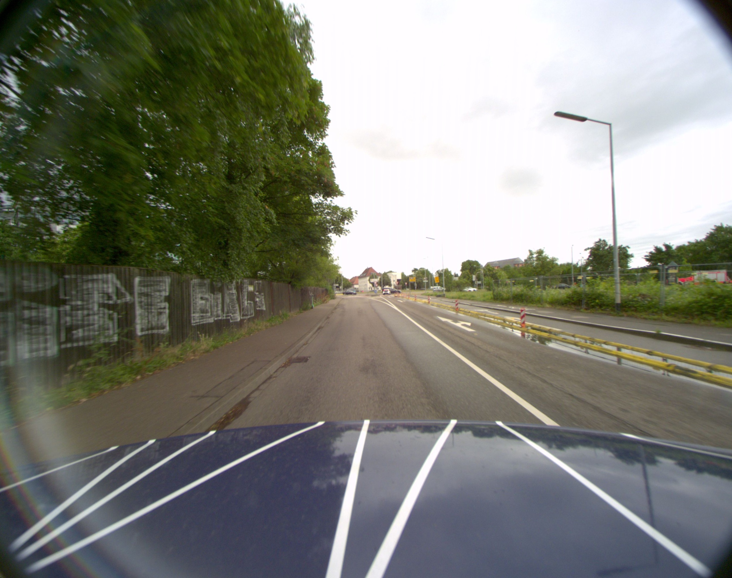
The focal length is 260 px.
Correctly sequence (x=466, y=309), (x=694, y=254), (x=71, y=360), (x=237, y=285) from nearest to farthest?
(x=71, y=360)
(x=237, y=285)
(x=466, y=309)
(x=694, y=254)

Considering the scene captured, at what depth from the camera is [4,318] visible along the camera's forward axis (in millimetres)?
3339

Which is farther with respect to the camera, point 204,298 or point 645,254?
point 645,254

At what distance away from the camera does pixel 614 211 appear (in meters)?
10.9

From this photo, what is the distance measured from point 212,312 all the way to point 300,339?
274 cm

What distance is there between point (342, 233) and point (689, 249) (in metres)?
94.0

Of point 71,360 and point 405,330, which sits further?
point 405,330

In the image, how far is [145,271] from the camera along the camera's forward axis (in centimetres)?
548

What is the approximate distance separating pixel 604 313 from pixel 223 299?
53.1 feet

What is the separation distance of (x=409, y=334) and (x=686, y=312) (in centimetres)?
986

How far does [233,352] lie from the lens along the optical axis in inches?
268

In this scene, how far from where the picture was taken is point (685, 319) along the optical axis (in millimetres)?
9065

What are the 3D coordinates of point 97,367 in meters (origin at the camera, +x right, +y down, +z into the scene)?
(-4.30, 1.20, 4.09)

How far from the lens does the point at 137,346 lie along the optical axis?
17.0ft

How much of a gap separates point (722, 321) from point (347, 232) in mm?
12824

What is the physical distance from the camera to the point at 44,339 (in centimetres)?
372

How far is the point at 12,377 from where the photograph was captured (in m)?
3.40

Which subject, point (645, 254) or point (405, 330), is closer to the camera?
point (405, 330)

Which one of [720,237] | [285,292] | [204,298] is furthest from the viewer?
[720,237]

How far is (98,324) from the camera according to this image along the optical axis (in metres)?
4.48

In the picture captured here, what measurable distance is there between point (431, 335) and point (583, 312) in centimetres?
925

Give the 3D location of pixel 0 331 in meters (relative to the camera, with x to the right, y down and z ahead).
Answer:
(-4.70, 0.50, 3.29)

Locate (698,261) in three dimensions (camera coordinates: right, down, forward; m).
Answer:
(79.97, -7.26, 62.07)
